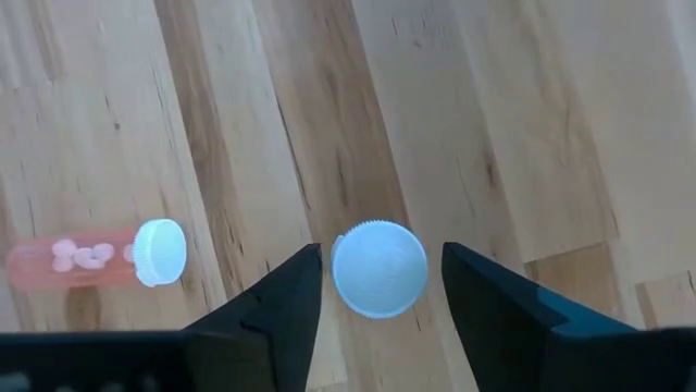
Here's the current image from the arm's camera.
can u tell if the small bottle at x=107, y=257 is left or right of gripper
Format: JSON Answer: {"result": "left"}
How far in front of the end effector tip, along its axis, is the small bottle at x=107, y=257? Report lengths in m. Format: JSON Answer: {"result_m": 0.039}
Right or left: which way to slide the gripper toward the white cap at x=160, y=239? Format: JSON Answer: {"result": "left"}
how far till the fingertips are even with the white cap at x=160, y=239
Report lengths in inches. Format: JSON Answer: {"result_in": 1.2}
